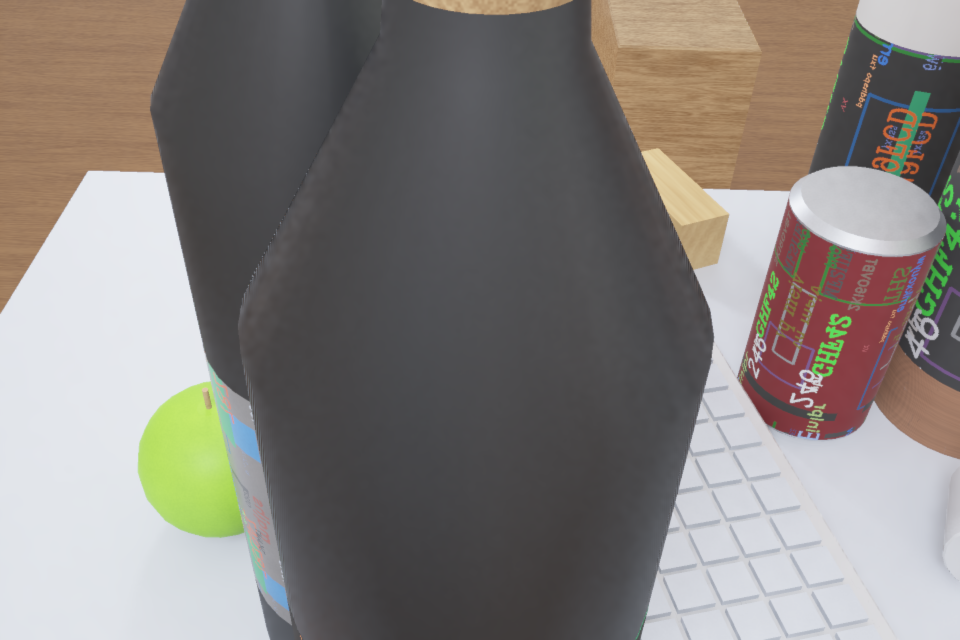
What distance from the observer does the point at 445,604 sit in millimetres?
165

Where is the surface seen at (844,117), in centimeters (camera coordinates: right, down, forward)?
(19.6, -10.9, 50.7)

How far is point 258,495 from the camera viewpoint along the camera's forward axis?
29.4 cm

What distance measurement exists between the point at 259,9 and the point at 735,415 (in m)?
0.327

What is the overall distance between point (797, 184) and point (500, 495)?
12.69 inches

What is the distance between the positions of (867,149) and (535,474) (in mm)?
424

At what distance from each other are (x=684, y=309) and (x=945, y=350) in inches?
12.95

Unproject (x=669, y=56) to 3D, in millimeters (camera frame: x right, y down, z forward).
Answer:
(356, -495, 1769)

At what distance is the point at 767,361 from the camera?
1.478 ft

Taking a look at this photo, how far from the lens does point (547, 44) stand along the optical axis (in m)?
0.129

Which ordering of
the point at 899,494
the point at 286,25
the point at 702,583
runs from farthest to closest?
the point at 899,494 → the point at 702,583 → the point at 286,25

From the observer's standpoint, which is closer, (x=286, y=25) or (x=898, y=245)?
(x=286, y=25)

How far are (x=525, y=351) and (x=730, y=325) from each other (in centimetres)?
41.4

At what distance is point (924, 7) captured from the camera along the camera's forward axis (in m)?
0.448

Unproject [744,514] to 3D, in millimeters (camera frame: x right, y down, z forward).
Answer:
(115, 85, 410)

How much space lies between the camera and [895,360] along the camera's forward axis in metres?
0.466

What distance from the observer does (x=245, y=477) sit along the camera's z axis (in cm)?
29.4

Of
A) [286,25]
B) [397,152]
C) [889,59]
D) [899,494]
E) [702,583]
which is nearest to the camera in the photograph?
[397,152]

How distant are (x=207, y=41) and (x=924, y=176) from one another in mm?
418

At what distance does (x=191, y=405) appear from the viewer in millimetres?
389

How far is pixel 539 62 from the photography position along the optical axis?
5.13 inches

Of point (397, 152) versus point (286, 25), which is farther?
point (286, 25)

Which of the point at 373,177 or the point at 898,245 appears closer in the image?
the point at 373,177
